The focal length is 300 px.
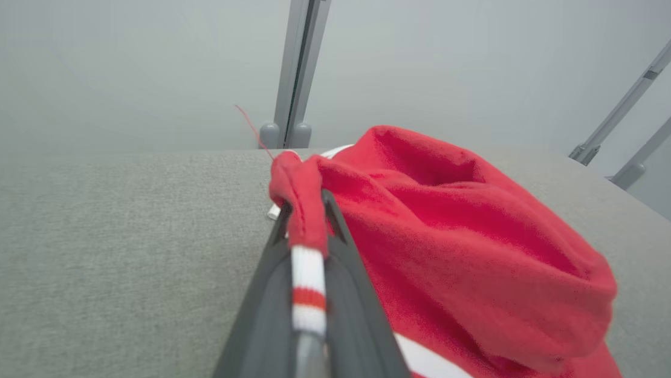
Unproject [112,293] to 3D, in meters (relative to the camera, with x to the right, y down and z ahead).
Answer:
(-0.119, 0.056, 0.149)

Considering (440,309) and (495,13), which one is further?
(495,13)

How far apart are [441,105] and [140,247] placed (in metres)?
0.674

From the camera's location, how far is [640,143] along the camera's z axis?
0.995 meters

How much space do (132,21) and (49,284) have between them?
39.3cm

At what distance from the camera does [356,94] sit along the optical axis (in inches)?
23.44

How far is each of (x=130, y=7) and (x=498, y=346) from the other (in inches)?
20.68

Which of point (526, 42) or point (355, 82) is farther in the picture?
point (526, 42)

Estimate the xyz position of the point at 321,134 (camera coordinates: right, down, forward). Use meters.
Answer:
(-0.029, -0.117, 0.635)

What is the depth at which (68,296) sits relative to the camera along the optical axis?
14.2 cm

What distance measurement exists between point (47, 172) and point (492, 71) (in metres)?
0.783

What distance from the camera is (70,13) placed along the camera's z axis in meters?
0.346

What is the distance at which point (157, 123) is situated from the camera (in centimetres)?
48.5

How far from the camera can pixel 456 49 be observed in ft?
1.982

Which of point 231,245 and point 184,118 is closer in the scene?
point 231,245

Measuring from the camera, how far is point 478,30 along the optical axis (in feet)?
1.935

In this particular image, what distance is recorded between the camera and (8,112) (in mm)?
389
